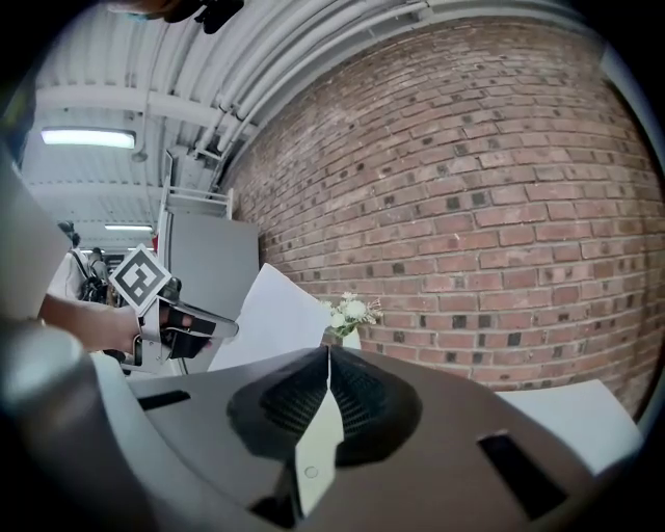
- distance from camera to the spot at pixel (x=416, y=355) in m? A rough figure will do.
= 0.45
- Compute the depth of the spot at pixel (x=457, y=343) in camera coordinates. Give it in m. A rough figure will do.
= 0.37
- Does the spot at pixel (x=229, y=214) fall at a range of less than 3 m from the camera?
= Yep.
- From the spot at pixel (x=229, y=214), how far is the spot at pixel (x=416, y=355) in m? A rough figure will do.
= 1.59
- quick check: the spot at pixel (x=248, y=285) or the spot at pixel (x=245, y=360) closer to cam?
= spot at pixel (x=245, y=360)
